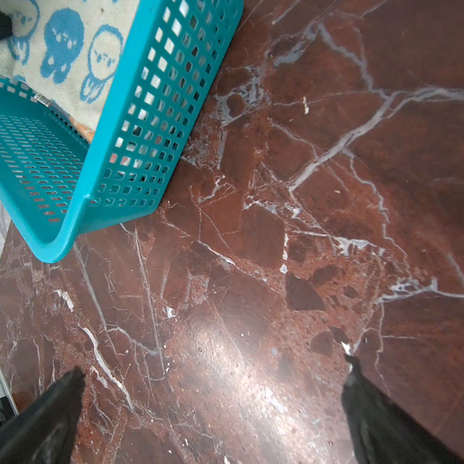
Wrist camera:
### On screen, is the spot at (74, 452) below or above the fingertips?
below

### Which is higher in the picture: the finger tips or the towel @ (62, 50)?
the towel @ (62, 50)

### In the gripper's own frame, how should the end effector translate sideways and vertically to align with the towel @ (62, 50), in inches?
left: 5.6 in and up: 4.8 in

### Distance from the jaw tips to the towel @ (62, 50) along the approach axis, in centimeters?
approximately 25.1 cm

